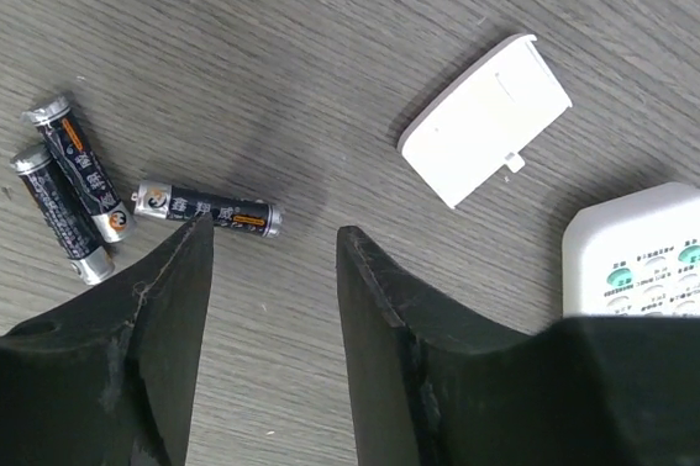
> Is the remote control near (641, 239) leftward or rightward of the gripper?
right
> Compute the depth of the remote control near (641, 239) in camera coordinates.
about 17 cm
